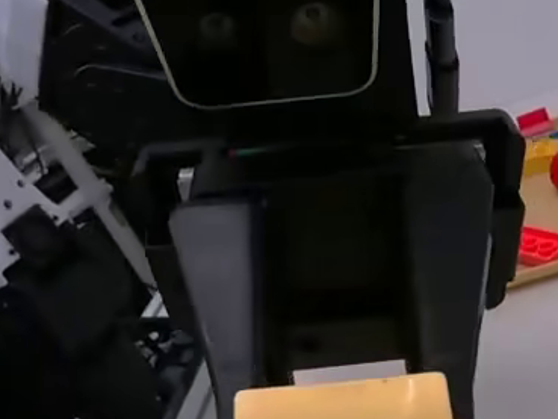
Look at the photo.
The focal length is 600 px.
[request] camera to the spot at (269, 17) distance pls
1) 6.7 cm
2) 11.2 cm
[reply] 2)
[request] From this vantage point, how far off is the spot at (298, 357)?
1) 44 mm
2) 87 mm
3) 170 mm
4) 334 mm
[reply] 3)
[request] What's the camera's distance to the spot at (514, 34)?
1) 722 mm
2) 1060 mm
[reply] 1)
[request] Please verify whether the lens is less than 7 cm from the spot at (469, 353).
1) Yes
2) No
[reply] 2)
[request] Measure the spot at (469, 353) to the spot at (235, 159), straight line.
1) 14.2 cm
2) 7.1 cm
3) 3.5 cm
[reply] 2)
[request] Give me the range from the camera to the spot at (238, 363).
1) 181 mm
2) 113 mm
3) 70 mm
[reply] 2)
